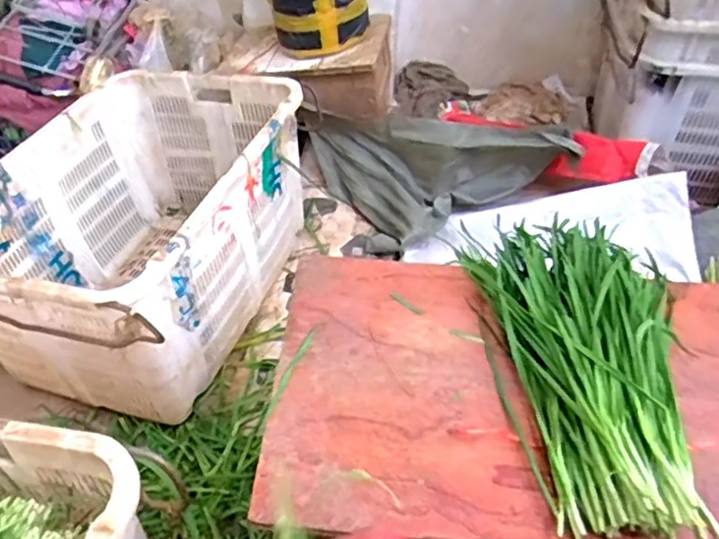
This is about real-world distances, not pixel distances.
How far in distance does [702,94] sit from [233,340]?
1198 mm

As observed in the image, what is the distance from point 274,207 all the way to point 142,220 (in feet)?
1.537

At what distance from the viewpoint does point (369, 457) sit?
66.9 centimetres

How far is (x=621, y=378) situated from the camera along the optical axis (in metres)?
0.691

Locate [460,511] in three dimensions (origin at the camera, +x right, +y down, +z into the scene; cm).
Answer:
(9.7, 23.3, 63.5)

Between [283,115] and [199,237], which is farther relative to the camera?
[283,115]

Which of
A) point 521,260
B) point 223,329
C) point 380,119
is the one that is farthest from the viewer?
point 380,119

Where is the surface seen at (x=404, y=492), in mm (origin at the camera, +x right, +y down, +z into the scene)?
(44, 219, 646)

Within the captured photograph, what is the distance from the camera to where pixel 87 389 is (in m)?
1.127

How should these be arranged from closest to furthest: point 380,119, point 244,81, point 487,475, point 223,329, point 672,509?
point 672,509
point 487,475
point 223,329
point 244,81
point 380,119

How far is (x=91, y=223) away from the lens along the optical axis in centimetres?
145.8

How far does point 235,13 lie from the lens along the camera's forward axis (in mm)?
2093

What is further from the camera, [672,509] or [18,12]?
[18,12]

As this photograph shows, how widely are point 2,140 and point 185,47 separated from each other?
564mm

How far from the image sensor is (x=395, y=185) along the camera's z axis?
1.548 m

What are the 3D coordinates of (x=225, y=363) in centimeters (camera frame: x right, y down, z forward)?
(-26.4, 18.5, 127.5)

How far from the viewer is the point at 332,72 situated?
5.392 ft

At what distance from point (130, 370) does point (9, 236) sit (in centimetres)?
43.6

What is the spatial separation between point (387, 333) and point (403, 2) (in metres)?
1.595

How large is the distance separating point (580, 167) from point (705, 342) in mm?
771

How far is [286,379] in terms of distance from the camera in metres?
0.735

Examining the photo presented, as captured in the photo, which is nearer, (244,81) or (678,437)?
(678,437)

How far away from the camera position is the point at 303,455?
0.660 meters
